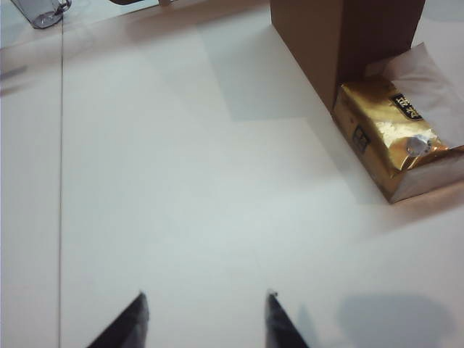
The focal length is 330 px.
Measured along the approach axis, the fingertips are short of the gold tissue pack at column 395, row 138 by 23.8 cm.
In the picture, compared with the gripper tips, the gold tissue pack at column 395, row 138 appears higher.
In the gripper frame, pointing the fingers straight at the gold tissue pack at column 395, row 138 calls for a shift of 16.1 cm to the right and 4.6 cm down.
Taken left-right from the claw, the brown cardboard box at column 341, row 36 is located 11.1 cm to the right.
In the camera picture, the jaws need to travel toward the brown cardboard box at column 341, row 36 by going up.
